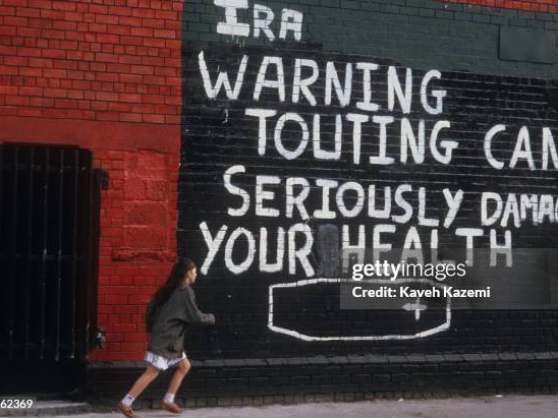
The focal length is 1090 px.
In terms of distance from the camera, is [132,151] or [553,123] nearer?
[132,151]

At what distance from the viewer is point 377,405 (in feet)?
37.5

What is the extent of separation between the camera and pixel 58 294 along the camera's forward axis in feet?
34.3

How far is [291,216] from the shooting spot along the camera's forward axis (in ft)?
37.4

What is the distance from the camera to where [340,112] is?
11653 millimetres

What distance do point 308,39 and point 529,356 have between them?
4.46 m

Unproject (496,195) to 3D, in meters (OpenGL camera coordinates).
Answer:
(2.48, 0.15, -12.39)

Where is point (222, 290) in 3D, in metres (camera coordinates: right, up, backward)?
(-0.58, -0.83, -11.09)

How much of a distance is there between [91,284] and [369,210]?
10.3 feet

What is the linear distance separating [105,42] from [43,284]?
242cm

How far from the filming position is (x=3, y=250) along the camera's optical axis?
10239 millimetres

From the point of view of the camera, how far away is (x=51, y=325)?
10448 mm

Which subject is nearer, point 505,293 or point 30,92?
point 30,92

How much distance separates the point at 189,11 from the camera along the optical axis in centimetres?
1100

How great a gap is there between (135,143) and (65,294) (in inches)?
63.9

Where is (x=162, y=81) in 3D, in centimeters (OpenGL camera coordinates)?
(-116, 127, -1085)

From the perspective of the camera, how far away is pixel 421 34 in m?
12.0

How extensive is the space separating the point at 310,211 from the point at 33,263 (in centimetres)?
294

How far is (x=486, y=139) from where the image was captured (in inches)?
486

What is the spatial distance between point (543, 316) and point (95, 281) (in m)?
5.34
